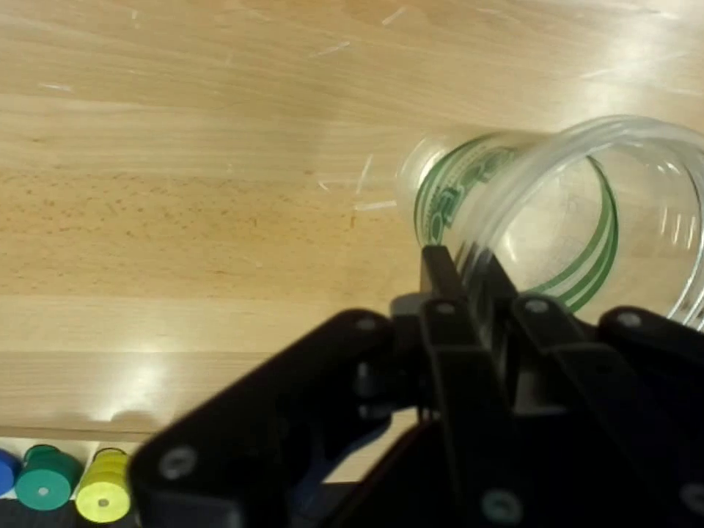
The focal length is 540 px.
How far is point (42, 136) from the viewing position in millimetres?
341

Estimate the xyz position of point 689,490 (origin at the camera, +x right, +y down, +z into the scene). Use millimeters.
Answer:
(43, 29, 67)

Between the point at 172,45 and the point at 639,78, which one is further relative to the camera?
the point at 639,78

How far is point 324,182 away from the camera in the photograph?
1.209ft

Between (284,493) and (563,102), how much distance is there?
360 mm

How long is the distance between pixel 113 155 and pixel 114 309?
0.106 meters

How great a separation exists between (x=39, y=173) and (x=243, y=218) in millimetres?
127

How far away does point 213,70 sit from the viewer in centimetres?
33.9

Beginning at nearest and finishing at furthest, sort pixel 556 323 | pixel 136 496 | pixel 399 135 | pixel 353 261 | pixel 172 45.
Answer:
pixel 136 496 → pixel 556 323 → pixel 172 45 → pixel 399 135 → pixel 353 261

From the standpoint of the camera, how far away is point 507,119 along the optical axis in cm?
37.1

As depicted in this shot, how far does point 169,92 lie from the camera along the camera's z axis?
0.340 metres

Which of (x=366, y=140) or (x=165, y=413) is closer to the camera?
(x=366, y=140)

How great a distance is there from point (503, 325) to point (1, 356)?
37.8 cm

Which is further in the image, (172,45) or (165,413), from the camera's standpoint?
(165,413)

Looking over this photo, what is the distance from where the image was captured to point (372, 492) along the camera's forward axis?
79 mm

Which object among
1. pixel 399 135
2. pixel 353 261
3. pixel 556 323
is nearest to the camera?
pixel 556 323

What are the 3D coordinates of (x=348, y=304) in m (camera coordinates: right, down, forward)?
(-0.002, 0.030, 0.401)

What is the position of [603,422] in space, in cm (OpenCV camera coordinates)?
(3.9, 2.5, 8.2)

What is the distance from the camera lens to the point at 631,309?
12.1 cm

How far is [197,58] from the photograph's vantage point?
33.6 centimetres

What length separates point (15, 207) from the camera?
352 mm

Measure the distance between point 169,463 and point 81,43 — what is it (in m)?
0.321
